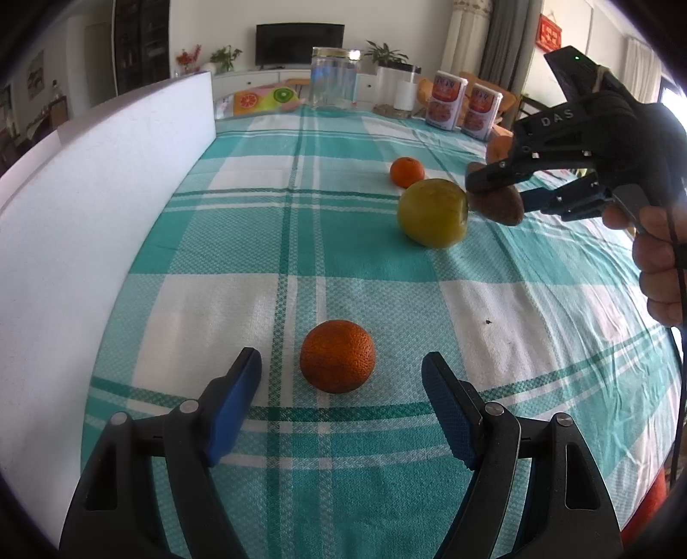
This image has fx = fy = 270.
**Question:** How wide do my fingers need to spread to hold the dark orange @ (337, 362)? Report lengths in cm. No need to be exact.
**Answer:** 3 cm.

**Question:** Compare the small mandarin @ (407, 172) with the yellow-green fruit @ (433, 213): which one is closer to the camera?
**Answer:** The yellow-green fruit.

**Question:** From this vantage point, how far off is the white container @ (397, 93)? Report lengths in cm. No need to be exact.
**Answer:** 39 cm.

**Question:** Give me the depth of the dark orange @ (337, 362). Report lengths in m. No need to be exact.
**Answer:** 0.10 m.

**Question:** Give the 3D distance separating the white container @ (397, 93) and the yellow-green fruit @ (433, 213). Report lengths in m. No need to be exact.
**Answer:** 0.39 m.

